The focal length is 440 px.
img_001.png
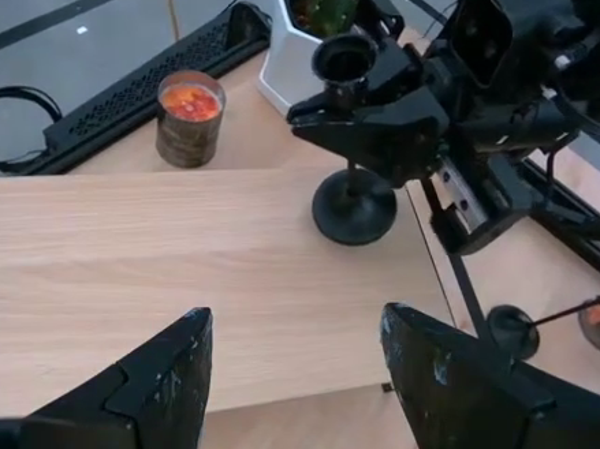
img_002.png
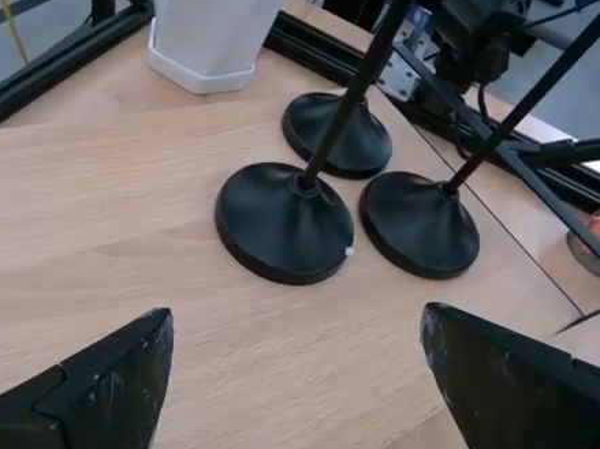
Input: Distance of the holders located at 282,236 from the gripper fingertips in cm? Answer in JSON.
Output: {"estimate_cm": 8.7}
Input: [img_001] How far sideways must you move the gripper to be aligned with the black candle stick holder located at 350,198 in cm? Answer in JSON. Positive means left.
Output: {"left_cm": -7.0}
